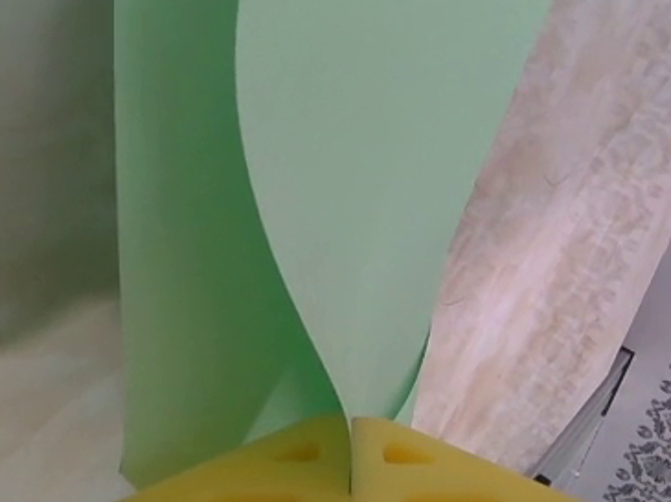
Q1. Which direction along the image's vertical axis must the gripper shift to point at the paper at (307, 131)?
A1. up

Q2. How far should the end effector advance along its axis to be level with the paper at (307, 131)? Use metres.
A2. 0.042 m

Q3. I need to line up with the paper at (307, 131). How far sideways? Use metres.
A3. left: 0.007 m

